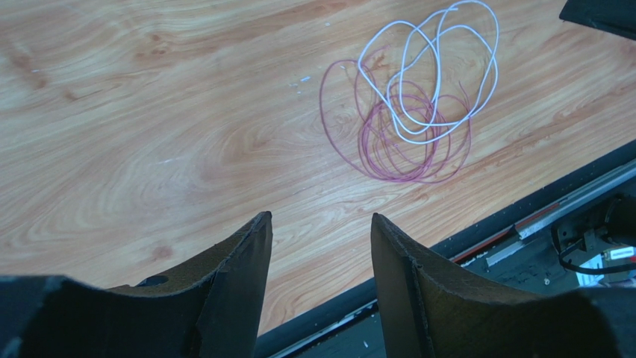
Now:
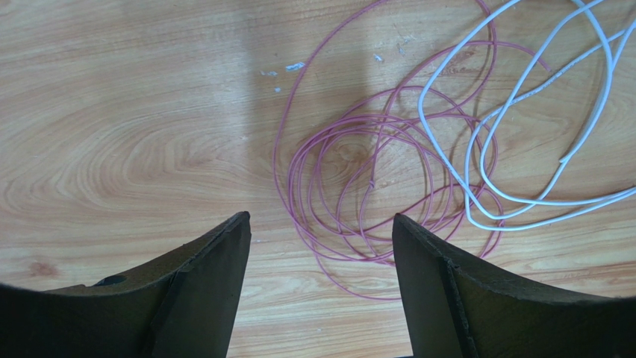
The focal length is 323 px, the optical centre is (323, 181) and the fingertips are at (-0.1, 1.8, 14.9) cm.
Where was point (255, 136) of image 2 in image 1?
[292, 120]
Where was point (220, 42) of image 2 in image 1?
[267, 74]
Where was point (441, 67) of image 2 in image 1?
[371, 65]
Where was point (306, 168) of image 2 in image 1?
[321, 133]
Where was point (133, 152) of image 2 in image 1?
[224, 145]
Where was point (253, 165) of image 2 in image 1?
[293, 138]
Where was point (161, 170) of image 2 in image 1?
[241, 153]
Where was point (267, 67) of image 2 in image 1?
[292, 82]
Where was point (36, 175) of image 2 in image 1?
[163, 175]
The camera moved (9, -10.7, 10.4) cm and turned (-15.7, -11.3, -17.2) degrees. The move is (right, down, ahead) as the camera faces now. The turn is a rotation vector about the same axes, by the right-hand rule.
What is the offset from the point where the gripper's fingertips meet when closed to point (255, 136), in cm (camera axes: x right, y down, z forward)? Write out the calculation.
Same point in image 1: (292, 120)
Lens distortion: small
Without the rotation = (292, 120) rotated by (15.7, 11.3, 17.2) degrees = (391, 24)
Shift in x = 391 − 255 = 136 px
Pixels from centre = 391 − 323 = 68 px
Depth = (focal length × move right − pixels from centre × move ahead) ÷ shift = (323 × 9 − 68 × 10.4) ÷ 136 = (2907 − 707.2) ÷ 136 = 2199.8 ÷ 136 = 16.2 cm
Right of the camera = (x − centre x) × depth ÷ focal length = (255 − 323) × 16.2 ÷ 323 = -3.4 cm
Down from the camera = (y − centre y) × depth ÷ focal length = (136 − 181) × 16.2 ÷ 323 = -2.3 cm
Offset = (right, down, depth) − fingertips = (-3.4, -2.3, 16.2) − (-0.1, 1.8, 14.9) = (-3.3, -4.1, 1.3) cm
Between the fingers? no
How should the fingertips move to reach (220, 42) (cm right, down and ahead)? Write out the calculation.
Same point in image 1: (267, 74)
Lens distortion: small
Without the rotation = (267, 74) rotated by (15.7, 11.3, 17.2) degrees = (381, -39)
Shift in x = 381 − 220 = 161 px
Pixels from centre = 381 − 323 = 58 px
Depth = (focal length × move right − pixels from centre × move ahead) ÷ shift = (323 × 9 − 58 × 10.4) ÷ 161 = (2907 − 603.2) ÷ 161 = 2303.8 ÷ 161 = 14.3 cm
Right of the camera = (x − centre x) × depth ÷ focal length = (220 − 323) × 14.3 ÷ 323 = -4.6 cm
Down from the camera = (y − centre y) × depth ÷ focal length = (42 − 181) × 14.3 ÷ 323 = -6.2 cm
Offset = (right, down, depth) − fingertips = (-4.6, -6.2, 14.3) − (-0.1, 1.8, 14.9) = (-4.5, -8.0, -0.6) cm
Between the fingers? no
